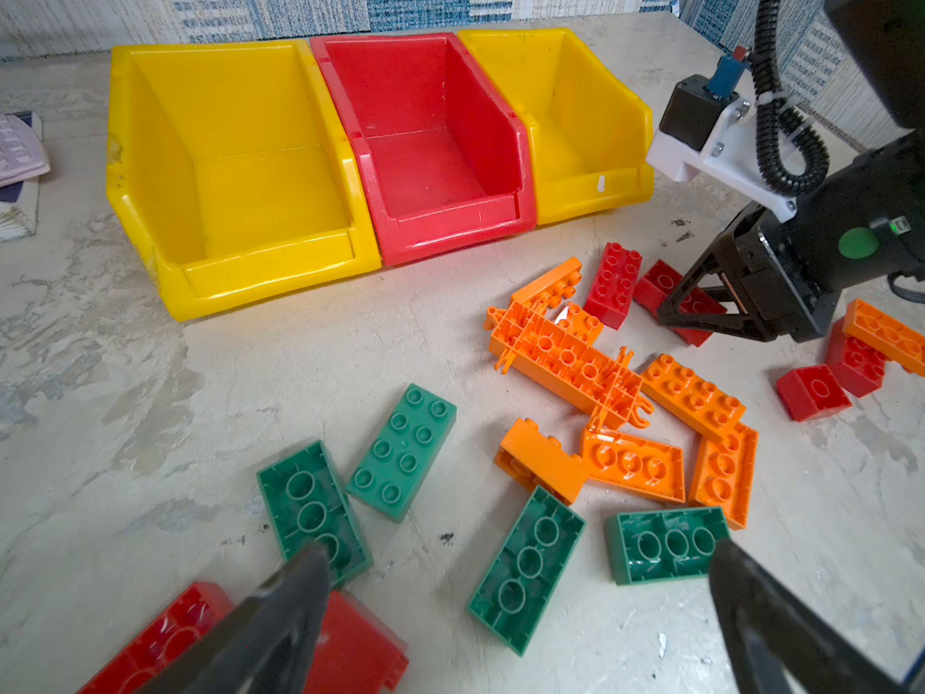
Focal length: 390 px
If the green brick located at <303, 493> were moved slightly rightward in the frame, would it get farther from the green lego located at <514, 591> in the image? no
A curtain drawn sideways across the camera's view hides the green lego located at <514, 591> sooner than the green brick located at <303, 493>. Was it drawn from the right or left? right
